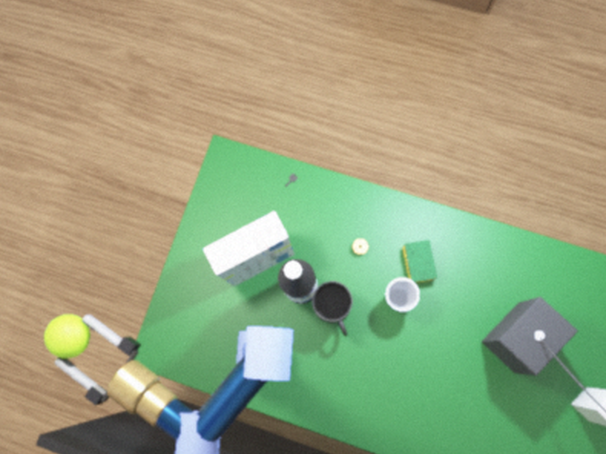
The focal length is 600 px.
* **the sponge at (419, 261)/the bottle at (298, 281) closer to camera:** bottle
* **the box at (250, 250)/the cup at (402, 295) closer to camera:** box
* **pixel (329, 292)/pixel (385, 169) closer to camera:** pixel (329, 292)
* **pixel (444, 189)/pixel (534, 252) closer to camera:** pixel (534, 252)
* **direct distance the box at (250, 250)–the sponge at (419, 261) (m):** 0.40
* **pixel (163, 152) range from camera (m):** 2.13
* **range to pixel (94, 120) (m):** 2.17
